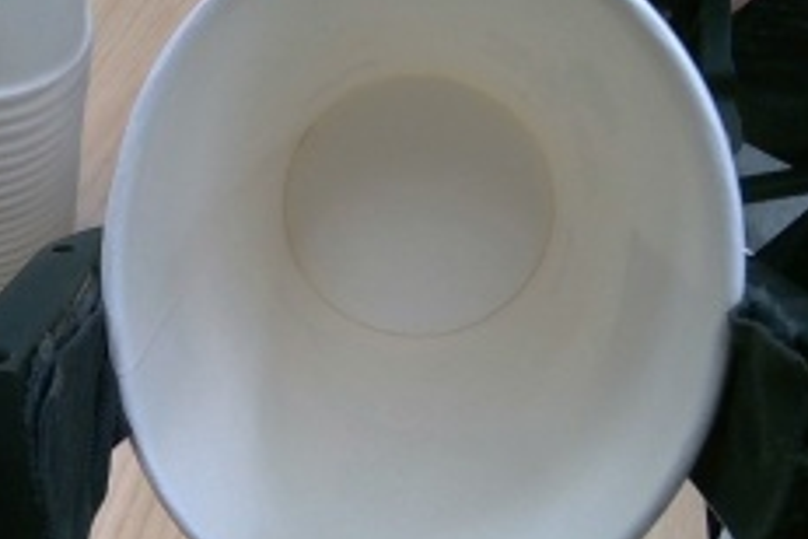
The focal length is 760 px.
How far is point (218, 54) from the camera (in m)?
0.089
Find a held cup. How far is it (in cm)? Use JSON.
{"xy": [421, 404], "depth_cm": 12.1}
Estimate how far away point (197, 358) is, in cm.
9.9
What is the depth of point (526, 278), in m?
0.137
